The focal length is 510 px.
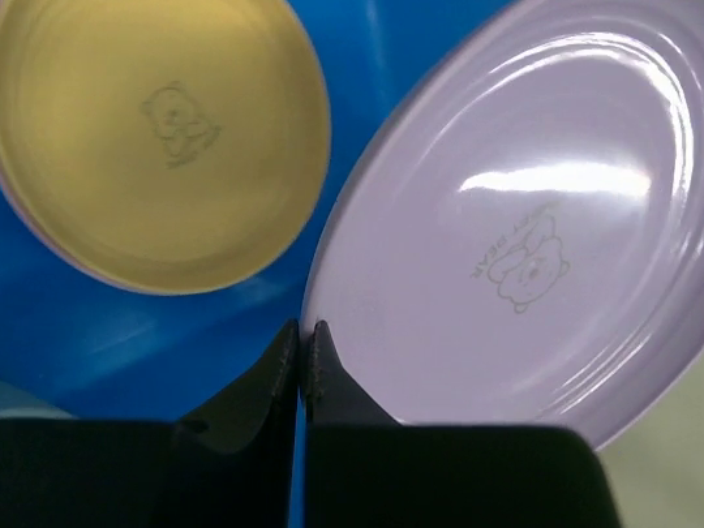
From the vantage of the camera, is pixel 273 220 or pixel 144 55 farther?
pixel 273 220

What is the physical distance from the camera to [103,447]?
0.032m

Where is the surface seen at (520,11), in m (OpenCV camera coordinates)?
(0.039, -0.058, 0.120)

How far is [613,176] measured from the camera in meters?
0.174

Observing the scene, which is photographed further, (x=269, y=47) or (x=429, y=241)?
(x=269, y=47)

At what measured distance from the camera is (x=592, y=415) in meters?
0.229

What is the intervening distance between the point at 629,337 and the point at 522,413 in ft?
0.184

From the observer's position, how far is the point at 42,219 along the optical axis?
0.241 m

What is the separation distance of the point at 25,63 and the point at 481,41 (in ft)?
0.738

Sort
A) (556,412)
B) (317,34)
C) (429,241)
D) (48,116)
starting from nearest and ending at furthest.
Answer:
1. (429,241)
2. (556,412)
3. (48,116)
4. (317,34)

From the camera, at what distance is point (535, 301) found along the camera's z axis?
0.628ft

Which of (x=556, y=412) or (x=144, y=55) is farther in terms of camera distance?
(x=144, y=55)

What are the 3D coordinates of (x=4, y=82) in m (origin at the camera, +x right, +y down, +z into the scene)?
(-0.160, -0.084, 0.227)

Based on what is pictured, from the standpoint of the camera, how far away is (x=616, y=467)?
81.9 cm

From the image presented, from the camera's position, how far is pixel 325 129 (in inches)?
13.75

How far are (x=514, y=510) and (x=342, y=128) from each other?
0.416 metres

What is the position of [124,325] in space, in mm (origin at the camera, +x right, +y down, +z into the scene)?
(-139, 37, 304)

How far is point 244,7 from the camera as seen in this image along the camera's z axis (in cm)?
31.3

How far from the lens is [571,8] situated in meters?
0.130

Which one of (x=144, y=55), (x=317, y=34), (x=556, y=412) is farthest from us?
(x=317, y=34)

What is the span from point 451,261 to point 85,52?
22.6 centimetres

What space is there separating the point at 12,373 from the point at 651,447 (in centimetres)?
83.1

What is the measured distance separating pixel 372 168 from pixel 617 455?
85.7cm
